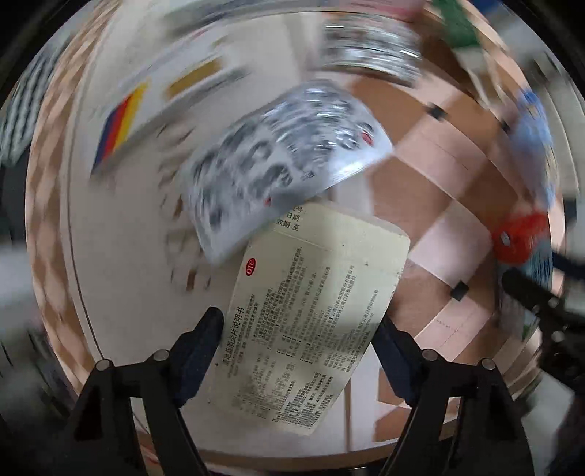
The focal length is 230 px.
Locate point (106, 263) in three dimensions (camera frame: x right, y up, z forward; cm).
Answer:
(-14.7, -1.2, 13.2)

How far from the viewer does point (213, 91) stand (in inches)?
4.49

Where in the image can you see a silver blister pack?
(282,154)

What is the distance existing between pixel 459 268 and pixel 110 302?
0.261 metres

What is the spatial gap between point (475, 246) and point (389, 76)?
127mm

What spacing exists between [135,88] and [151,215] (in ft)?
0.370

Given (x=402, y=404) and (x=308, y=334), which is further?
(x=402, y=404)

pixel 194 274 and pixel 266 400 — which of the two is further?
pixel 194 274

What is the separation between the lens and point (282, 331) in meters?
0.102

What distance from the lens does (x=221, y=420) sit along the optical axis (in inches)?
5.53

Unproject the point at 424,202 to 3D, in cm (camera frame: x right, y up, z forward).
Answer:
(7.7, 2.7, 11.6)

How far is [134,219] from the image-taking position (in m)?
0.127

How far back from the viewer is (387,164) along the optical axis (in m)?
0.115

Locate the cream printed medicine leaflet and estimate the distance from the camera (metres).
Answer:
[311, 319], 0.101 metres

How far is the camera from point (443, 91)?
0.106m

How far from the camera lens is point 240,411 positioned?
4.05 inches

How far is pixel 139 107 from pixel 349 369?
0.727 feet

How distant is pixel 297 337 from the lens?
0.333ft
